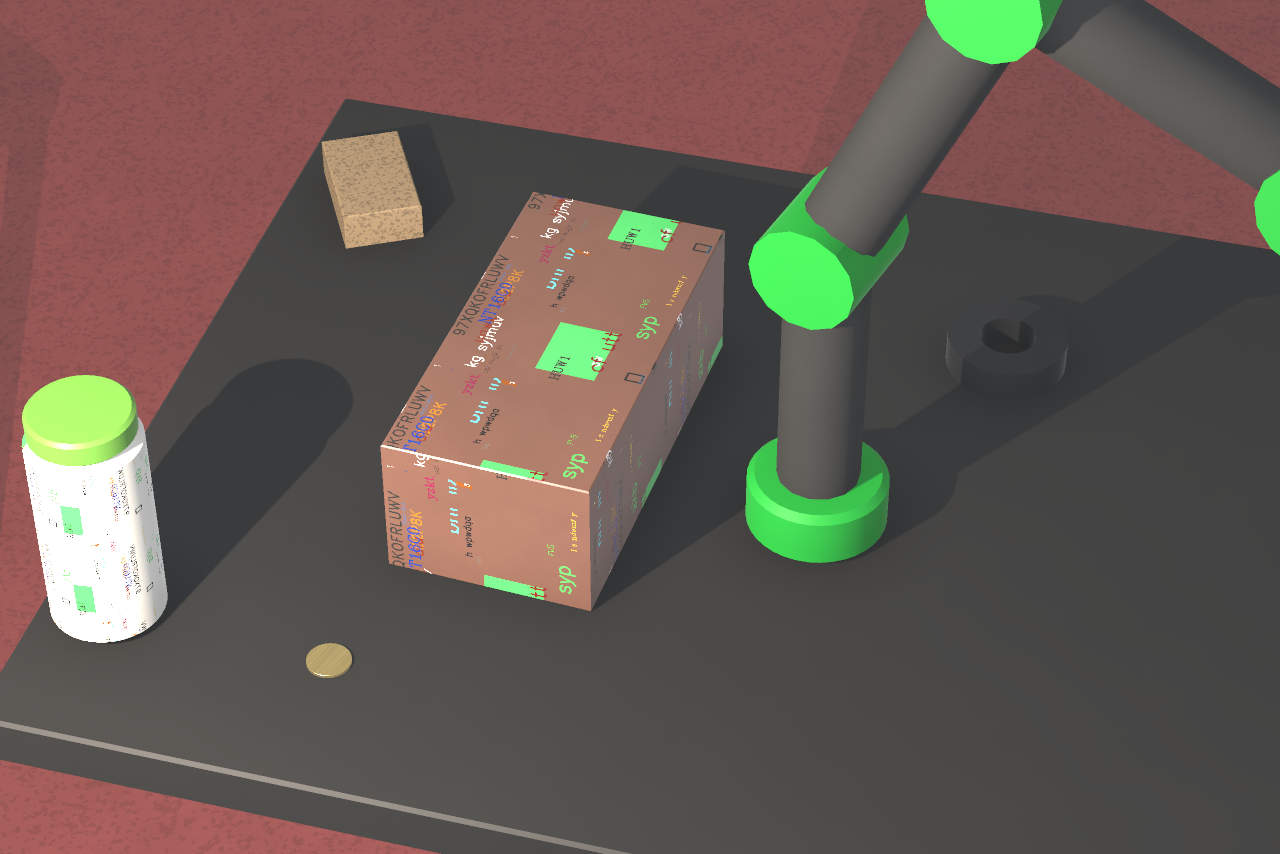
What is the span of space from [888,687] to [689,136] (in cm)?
183.4

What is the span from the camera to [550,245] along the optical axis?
5.783 ft

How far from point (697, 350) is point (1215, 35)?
6.293ft

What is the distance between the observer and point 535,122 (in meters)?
3.419

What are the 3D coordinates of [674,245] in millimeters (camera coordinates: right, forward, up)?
(19, 1763, 102)

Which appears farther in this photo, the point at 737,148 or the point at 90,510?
the point at 737,148

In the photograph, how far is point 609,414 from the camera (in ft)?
5.426

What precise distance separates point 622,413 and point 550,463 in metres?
0.054

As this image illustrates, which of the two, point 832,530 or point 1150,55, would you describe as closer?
point 1150,55

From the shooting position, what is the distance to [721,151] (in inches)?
133.00

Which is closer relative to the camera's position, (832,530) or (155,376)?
(832,530)

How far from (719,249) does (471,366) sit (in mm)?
175

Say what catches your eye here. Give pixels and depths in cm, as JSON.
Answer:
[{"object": "box", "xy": [555, 400], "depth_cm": 166.2}]

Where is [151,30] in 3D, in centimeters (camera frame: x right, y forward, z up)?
(-55.2, 355.3, 44.8)

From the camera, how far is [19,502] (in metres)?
2.959

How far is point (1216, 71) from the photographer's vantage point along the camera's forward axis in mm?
1438

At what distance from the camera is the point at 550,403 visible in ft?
5.448

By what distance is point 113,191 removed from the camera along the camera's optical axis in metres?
3.325
